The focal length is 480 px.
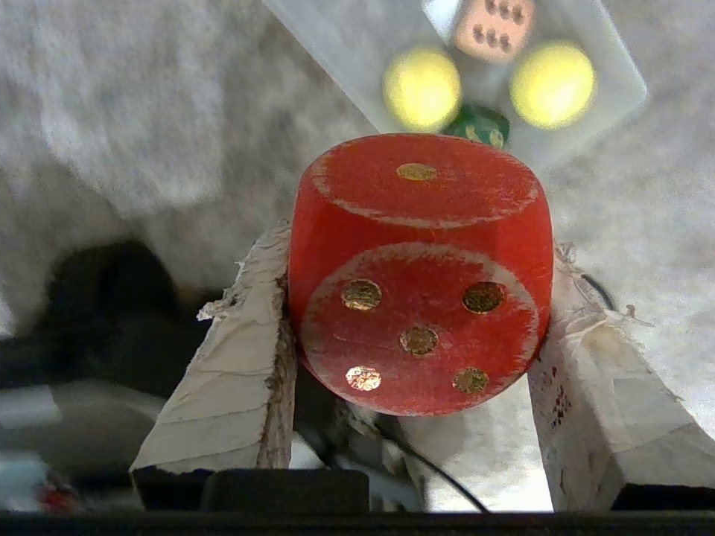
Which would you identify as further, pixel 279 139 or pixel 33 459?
pixel 279 139

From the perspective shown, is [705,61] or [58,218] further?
[58,218]

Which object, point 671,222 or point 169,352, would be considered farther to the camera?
point 671,222

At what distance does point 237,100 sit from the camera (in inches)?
18.13

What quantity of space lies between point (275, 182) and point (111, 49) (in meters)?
0.19

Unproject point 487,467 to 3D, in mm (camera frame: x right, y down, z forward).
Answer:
(217, 333, 792)

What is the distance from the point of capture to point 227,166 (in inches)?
19.66

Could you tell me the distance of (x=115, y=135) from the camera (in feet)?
1.59

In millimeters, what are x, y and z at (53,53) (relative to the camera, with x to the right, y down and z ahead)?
(-280, -198, 444)

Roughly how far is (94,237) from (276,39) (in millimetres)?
313

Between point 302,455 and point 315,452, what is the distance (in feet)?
0.04

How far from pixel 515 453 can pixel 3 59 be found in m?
0.83

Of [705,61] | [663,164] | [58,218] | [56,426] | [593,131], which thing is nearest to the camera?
[56,426]

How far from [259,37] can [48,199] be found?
30.3 centimetres

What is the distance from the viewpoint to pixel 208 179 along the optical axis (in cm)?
50.9

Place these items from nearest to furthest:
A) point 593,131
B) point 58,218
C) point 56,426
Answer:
point 56,426
point 593,131
point 58,218

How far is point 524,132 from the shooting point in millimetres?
432

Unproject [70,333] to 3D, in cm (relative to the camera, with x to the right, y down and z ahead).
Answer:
(-22.8, 5.3, 38.3)

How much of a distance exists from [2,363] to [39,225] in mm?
247

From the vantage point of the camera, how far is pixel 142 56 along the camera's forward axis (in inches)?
17.41

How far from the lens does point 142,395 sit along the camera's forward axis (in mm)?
336

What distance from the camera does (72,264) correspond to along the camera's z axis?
1.607 ft

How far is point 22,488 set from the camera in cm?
39.7
